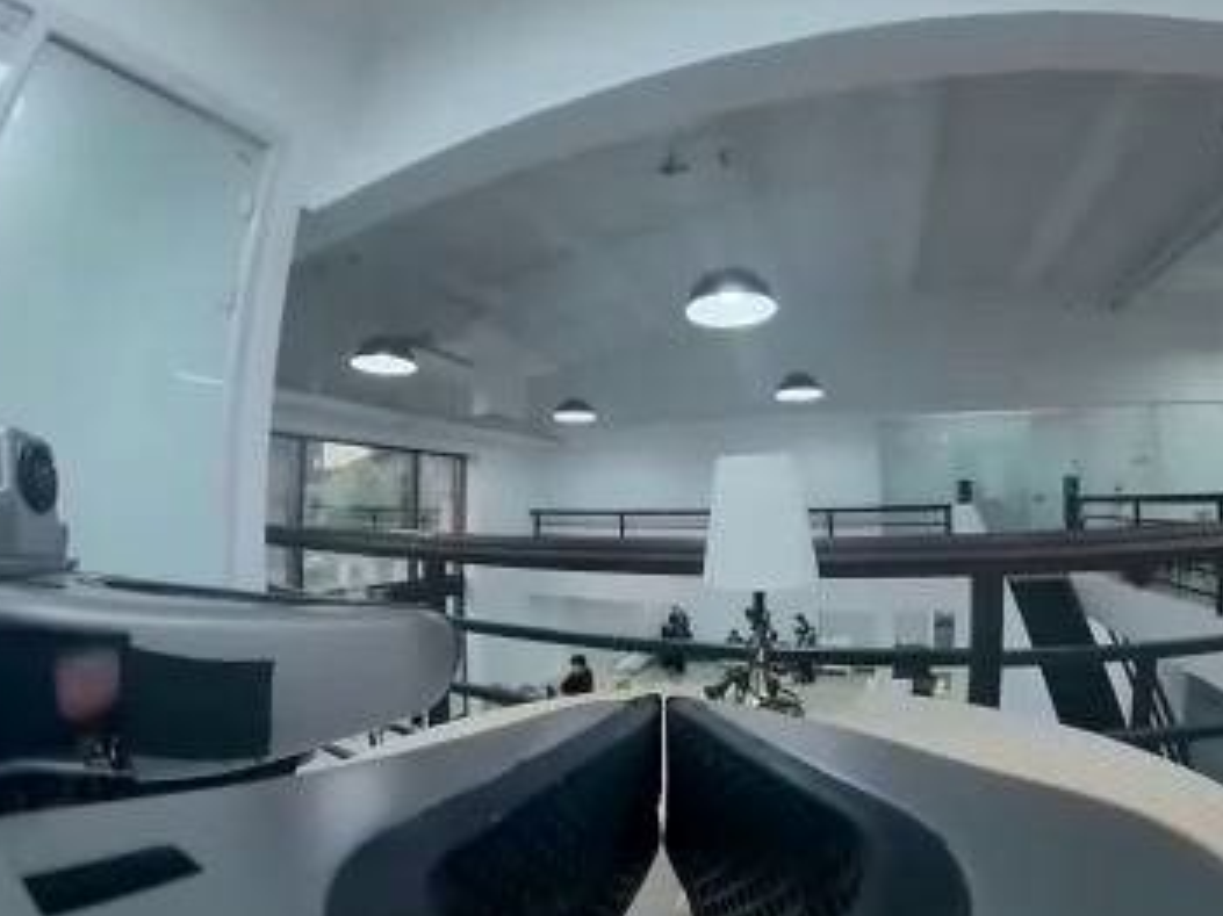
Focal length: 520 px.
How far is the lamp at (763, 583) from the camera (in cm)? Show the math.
Real span ≈ 13.2 cm
Edge pixels: (709, 583), (813, 583)
Span in the image = 813 - 709 = 104 px
Depth = focal length * real span / span in the image = 520 * 13.2 / 104 = 66.0 cm
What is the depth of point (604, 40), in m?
1.239
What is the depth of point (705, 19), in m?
1.130
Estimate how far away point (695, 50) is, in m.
1.118
